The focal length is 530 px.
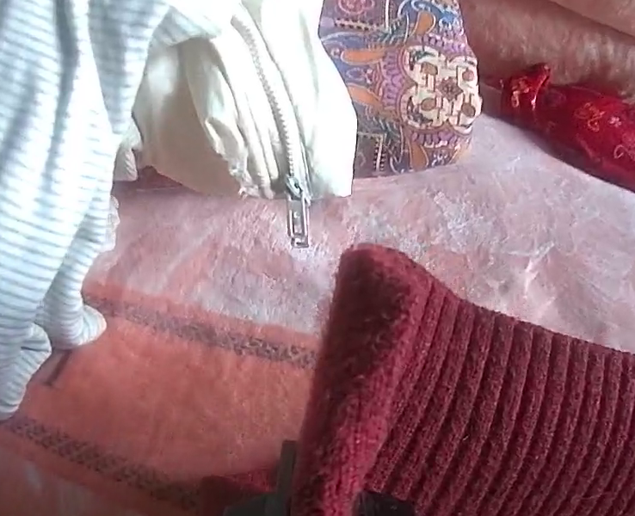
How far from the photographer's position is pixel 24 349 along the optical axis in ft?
0.887

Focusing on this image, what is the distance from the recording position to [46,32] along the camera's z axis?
8.52 inches

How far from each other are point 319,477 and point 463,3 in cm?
64.4

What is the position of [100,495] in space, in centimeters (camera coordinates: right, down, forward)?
(-11.5, 12.3, 24.1)

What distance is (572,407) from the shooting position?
119mm

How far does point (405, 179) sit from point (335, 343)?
370 millimetres

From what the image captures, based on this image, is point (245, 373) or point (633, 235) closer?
point (245, 373)

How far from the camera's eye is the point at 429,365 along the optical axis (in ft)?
0.393

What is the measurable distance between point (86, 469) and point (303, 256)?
0.206m

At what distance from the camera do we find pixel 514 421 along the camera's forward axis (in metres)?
0.116

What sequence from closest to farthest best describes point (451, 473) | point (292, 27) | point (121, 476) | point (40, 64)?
point (451, 473) < point (40, 64) < point (121, 476) < point (292, 27)

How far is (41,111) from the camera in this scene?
0.214 metres

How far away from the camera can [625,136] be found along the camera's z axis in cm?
50.6

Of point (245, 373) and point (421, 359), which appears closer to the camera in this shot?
point (421, 359)

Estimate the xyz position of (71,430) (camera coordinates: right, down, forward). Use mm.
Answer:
(-142, 96, 268)

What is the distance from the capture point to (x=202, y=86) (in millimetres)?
259

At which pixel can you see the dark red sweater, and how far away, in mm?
(575, 448), 117 mm

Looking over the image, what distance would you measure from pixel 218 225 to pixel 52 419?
0.190 metres
